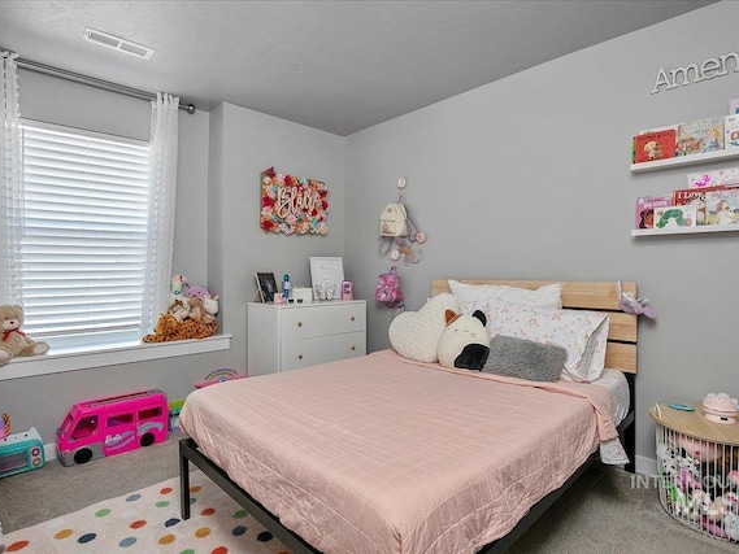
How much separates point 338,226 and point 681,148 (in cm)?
286

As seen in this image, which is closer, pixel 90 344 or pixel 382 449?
pixel 382 449

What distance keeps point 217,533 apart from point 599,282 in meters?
2.41

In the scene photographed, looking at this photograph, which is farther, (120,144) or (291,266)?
(291,266)

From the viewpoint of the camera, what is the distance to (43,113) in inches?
111

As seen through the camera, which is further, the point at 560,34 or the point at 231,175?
the point at 231,175

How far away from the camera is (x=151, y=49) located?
255 cm

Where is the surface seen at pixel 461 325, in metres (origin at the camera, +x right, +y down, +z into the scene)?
(0.57, 0.30, 2.57)

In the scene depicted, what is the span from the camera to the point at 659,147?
223cm

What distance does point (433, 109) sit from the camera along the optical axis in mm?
3407

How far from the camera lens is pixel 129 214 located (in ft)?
10.5

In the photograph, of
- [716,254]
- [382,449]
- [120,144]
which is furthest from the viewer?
[120,144]

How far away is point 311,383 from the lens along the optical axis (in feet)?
7.17

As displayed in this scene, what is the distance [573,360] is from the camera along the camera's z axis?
2.18m

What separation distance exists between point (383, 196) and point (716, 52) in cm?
243

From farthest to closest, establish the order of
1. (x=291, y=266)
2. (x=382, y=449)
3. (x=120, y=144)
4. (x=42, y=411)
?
(x=291, y=266) > (x=120, y=144) > (x=42, y=411) > (x=382, y=449)

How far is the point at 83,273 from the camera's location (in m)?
3.02

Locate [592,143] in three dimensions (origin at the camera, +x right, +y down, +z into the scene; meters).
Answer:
(1.36, -0.81, 2.51)

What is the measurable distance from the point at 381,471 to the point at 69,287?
2.80 m

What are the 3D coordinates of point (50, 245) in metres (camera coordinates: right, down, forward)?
(-2.18, -0.21, 2.87)

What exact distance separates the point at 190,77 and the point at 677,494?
12.2 feet

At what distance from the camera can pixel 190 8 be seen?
215 centimetres

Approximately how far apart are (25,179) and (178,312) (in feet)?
4.25
